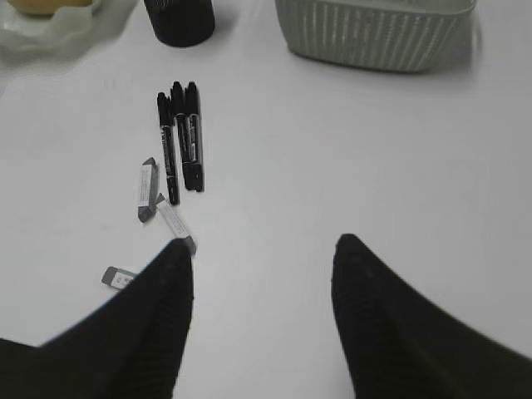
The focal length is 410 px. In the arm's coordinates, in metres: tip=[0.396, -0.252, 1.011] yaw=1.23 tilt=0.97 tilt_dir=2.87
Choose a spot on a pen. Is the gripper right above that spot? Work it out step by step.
Pen: pixel (163, 105)
Spot straight below the gripper: (288, 366)
Error right in the picture ≈ -0.120 m
Error up in the picture ≈ 0.250 m
Picture right, in the arm's axes = (cos(yaw), sin(yaw)) = (cos(1.23), sin(1.23)) = (0.334, 0.942)
Picture up, in the arm's axes = (-sin(yaw), cos(yaw)) = (-0.942, 0.334)
Move = error right * picture right + error up * picture up = -0.120 * (0.334, 0.942) + 0.250 * (-0.942, 0.334) = (-0.276, -0.030) m
New position = tip + move = (0.396, -0.252) + (-0.276, -0.030) = (0.120, -0.282) m
Length of the move = sqrt((-0.276)^2 + (-0.030)^2) = 0.278 m
Lined up (within 0.02 m)? 0.278 >= 0.02, so no
